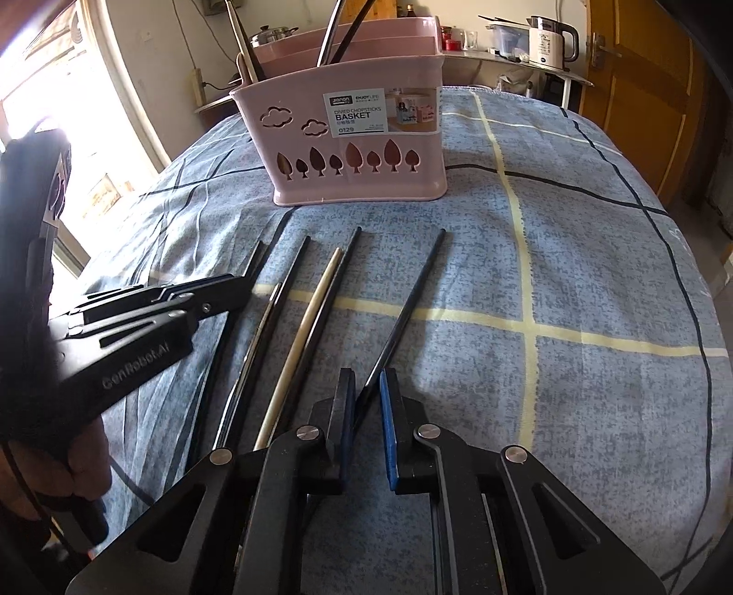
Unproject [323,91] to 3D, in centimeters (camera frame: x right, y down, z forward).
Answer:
(-2.6, -13.7, 13.8)

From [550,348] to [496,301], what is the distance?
0.039 m

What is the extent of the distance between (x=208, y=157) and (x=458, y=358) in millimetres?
443

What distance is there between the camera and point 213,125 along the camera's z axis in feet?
3.837

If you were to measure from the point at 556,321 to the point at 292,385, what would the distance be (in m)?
0.142

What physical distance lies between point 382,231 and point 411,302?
60 mm

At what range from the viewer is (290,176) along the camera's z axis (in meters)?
0.204

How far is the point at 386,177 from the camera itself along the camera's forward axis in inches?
7.62

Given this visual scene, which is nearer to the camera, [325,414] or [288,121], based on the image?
[325,414]

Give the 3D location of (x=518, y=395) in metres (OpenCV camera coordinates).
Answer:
(0.071, 0.041, 0.111)

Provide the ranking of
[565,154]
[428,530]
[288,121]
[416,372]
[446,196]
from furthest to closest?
[565,154] > [446,196] > [288,121] > [416,372] > [428,530]

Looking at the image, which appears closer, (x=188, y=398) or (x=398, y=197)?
(x=188, y=398)

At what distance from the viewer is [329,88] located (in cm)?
13.6

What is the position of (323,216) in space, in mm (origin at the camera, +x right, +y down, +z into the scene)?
(-31, -68, 201)

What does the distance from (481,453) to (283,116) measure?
0.216m

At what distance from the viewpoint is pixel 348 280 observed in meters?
0.165

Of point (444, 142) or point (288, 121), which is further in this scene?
point (444, 142)

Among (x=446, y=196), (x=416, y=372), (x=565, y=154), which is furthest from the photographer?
(x=565, y=154)

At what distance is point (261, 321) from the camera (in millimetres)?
156

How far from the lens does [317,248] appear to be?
184 mm

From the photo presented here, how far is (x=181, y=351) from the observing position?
0.096 meters

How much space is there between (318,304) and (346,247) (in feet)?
0.151

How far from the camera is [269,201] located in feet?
0.764
